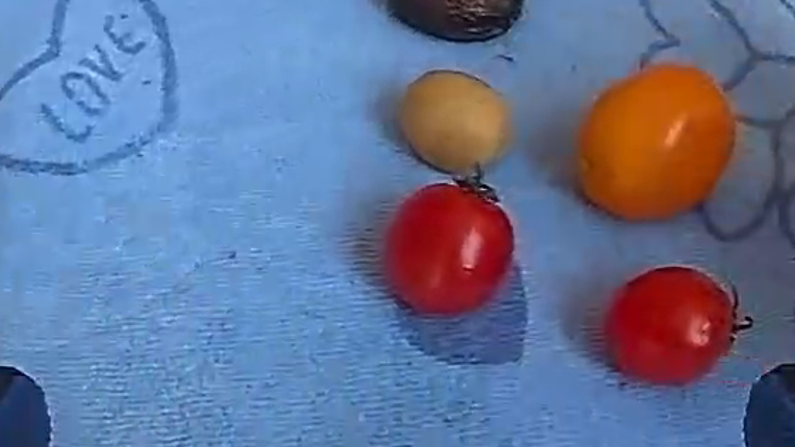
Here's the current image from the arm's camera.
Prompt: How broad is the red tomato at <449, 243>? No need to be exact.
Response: Approximately 28 millimeters.

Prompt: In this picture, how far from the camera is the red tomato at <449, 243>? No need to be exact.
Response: Approximately 185 millimeters.

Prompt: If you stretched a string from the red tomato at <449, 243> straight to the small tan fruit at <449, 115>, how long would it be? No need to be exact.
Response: Approximately 41 millimeters.

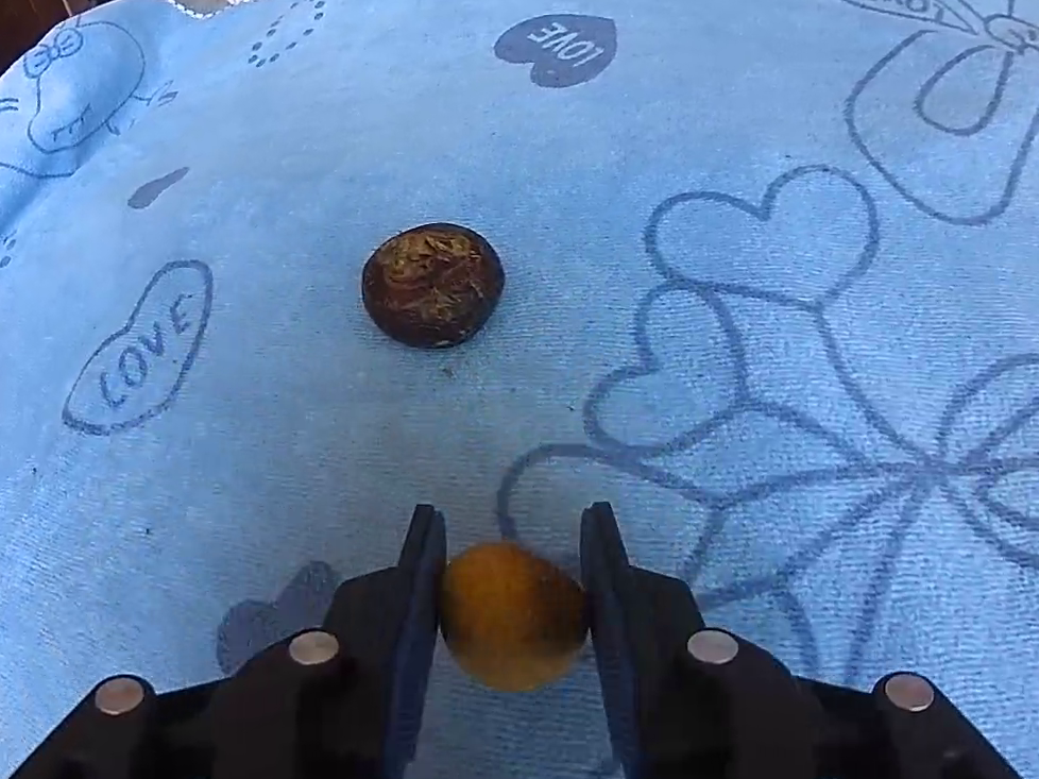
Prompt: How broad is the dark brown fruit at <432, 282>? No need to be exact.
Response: Approximately 41 millimeters.

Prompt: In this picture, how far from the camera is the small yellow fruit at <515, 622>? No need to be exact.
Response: Approximately 98 millimeters.

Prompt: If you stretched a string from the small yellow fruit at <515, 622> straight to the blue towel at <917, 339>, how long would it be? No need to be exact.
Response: Approximately 131 millimeters.

